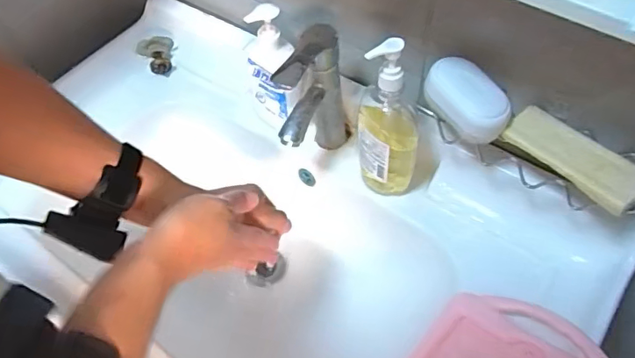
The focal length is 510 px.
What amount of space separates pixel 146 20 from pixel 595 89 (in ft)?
2.269

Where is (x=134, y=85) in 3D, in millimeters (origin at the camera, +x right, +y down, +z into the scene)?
(-291, -148, 812)

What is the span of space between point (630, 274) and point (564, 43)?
257 mm

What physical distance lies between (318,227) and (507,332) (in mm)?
303

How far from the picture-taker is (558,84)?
52.8 cm

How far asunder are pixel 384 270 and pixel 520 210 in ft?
0.637

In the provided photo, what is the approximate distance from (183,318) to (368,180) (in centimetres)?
29.8

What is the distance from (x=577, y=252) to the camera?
1.910 ft

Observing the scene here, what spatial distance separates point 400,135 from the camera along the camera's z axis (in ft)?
2.082

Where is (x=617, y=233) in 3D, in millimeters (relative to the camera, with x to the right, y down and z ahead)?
(329, 60, 561)

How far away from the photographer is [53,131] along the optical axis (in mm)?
414

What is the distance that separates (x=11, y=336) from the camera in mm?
330

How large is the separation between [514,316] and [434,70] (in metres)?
0.275

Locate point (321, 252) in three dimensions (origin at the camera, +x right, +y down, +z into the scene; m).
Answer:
(0.006, 0.108, 0.751)

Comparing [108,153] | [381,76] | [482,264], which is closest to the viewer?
[108,153]

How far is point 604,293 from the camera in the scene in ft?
1.847

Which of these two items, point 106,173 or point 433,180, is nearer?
point 106,173

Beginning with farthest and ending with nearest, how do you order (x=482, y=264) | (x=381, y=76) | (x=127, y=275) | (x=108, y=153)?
(x=482, y=264) → (x=381, y=76) → (x=108, y=153) → (x=127, y=275)

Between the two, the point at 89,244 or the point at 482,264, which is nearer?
the point at 89,244

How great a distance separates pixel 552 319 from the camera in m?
0.529

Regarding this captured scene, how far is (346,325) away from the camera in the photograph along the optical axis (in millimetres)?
724

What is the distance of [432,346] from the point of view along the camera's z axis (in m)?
0.550

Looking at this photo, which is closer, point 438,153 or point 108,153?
point 108,153
